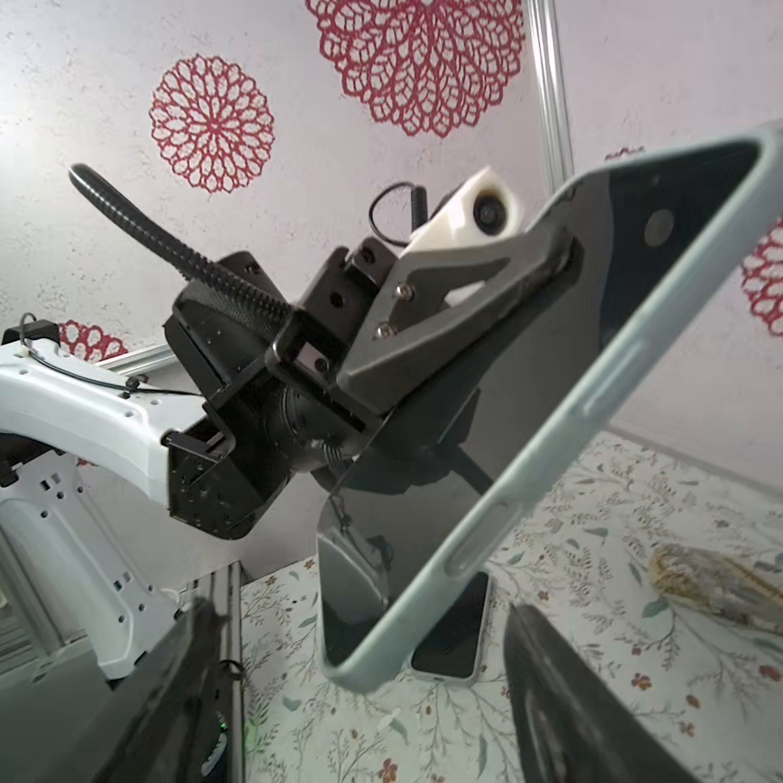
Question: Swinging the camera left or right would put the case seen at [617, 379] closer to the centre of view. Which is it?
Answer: right

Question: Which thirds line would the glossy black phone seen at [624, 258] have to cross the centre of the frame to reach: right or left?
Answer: left

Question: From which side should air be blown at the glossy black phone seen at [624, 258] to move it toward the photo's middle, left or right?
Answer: right

